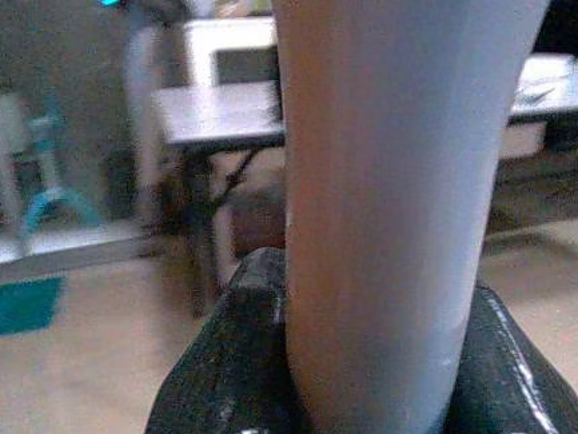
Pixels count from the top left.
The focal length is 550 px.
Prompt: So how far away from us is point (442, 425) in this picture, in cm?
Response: 6.2 cm

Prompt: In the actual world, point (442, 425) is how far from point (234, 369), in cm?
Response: 2.5 cm

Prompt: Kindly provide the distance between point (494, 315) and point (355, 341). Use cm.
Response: 2.4 cm

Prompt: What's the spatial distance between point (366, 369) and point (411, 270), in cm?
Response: 1.2 cm

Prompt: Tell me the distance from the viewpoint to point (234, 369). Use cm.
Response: 6.0 cm

